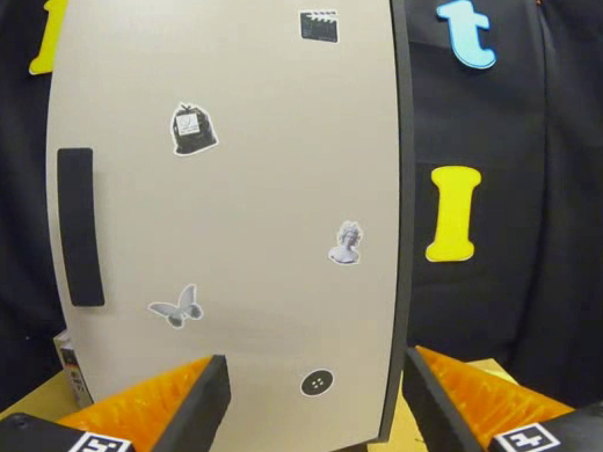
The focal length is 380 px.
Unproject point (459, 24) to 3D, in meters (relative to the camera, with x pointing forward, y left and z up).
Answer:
(0.799, -0.434, 0.608)

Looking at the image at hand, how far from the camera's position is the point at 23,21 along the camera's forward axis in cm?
65.5

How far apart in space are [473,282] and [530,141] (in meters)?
0.474

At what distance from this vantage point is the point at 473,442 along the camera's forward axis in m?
0.077

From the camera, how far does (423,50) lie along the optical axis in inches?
31.89

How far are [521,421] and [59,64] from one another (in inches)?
14.25

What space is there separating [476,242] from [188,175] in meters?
0.848

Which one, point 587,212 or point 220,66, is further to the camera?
point 587,212

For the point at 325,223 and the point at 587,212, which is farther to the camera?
the point at 587,212

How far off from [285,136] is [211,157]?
0.069m

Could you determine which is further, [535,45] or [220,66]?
[535,45]

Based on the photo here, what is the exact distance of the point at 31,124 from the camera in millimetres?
724

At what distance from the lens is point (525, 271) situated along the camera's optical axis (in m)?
0.935

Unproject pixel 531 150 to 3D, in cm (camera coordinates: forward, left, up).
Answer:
(87.5, -64.7, 22.5)

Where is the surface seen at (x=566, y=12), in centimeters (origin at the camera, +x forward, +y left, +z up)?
(68.6, -77.0, 66.8)

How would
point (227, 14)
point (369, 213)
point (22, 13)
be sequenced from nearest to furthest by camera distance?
point (227, 14) → point (369, 213) → point (22, 13)

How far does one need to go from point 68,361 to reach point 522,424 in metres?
0.584

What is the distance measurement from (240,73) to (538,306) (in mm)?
1054

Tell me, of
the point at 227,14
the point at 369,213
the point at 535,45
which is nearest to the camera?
the point at 227,14

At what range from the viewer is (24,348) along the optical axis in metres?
0.762

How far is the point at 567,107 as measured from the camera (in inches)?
30.50

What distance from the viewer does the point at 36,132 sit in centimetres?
73.2

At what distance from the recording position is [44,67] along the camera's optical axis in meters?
0.706
